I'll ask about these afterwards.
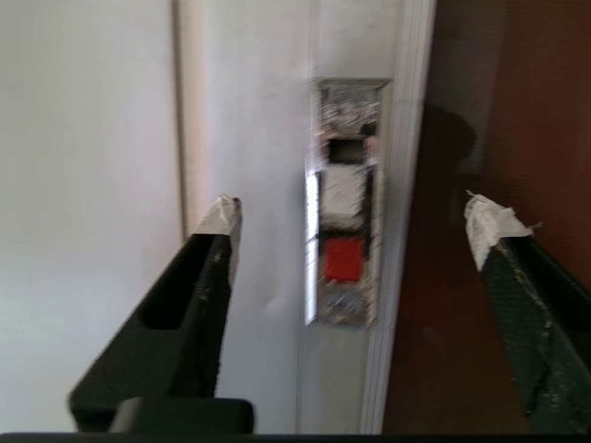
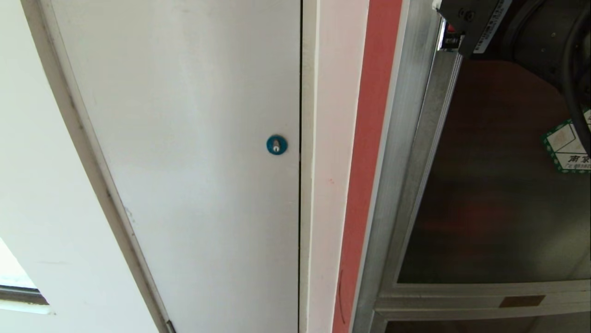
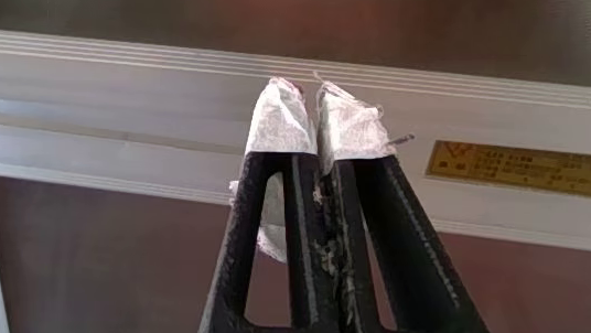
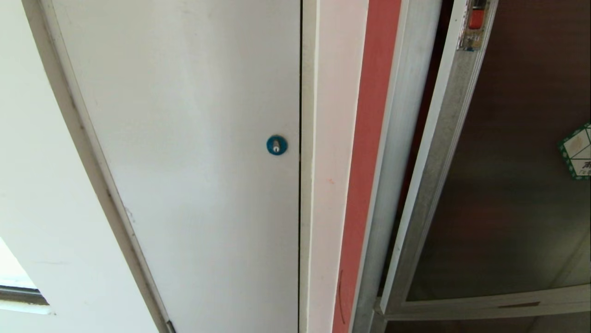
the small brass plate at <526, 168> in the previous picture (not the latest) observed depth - 33.6 centimetres
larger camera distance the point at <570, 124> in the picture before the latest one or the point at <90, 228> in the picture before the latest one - the point at <90, 228> in the picture before the latest one
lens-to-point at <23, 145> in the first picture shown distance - 39.2 centimetres
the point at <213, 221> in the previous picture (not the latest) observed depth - 36.1 centimetres
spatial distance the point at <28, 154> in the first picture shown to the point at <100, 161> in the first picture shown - 7.4 centimetres
